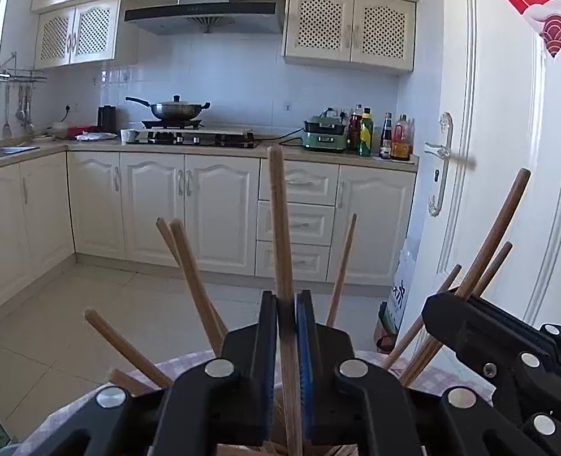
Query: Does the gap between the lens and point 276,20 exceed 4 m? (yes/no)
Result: no
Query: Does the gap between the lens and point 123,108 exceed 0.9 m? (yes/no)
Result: yes
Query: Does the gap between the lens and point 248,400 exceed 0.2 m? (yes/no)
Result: no
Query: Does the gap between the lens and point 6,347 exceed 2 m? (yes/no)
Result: no
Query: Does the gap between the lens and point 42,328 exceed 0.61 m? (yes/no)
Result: yes
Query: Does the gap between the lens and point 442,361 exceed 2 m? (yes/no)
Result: no
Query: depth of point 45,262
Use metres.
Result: 1.66
